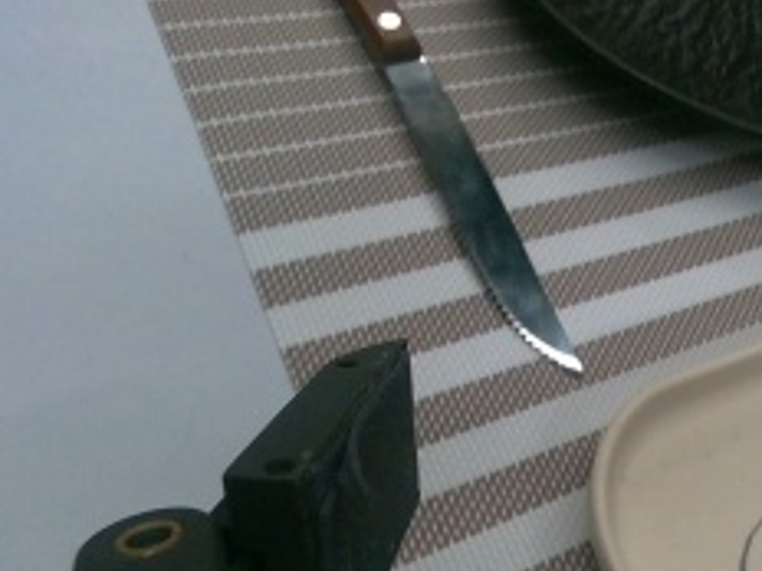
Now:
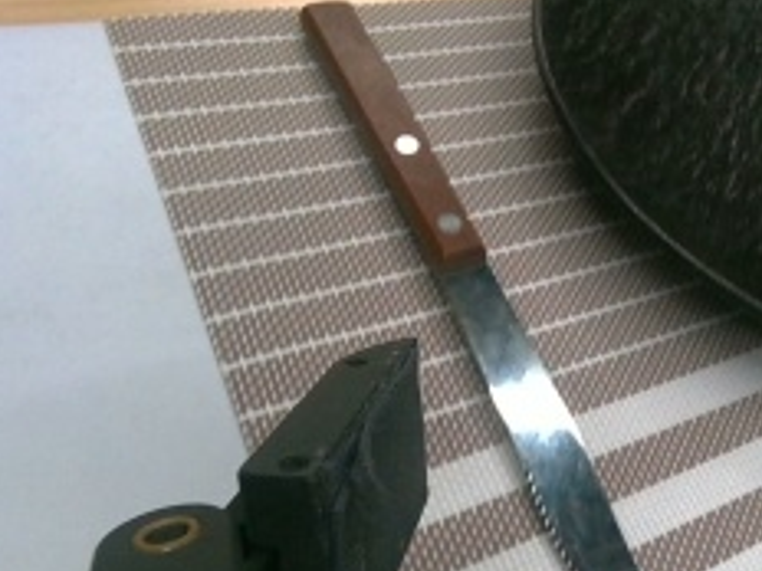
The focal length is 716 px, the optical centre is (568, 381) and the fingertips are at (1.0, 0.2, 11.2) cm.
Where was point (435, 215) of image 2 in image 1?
[377, 14]
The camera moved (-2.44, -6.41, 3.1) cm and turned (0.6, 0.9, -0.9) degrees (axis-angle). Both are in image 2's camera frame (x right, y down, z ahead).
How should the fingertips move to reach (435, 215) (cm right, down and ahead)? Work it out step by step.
Match in image 1: (377, 14)
Lens distortion: small
Corrected for the turn = (377, 14) rotated by (-0.6, -0.9, 0.9) degrees = (372, 19)
Parallax in y = 19 − 215 = -196 px
Pixels from centre = 19 − 381 = -362 px
Depth = (focal length × move down − pixels from centre × move ahead) ÷ parallax = (716 × (-6.41) − (-362) × 3.1) ÷ (-196) = (-4589.56 − (-1122.2)) ÷ (-196) = -3467.36 ÷ (-196) = 17.7 cm
Right of the camera = (x − centre x) × depth ÷ focal length = (435 − 568) × 17.7 ÷ 716 = -3.3 cm
Down from the camera = (y − centre y) × depth ÷ focal length = (215 − 381) × 17.7 ÷ 716 = -4.1 cm
From the fingertips = (right, down, depth) − fingertips = (-3.3, -4.1, 17.7) − (1.0, 0.2, 11.2) = (-4.3, -4.3, 6.5) cm
Would closing now pinch that exact spot? no
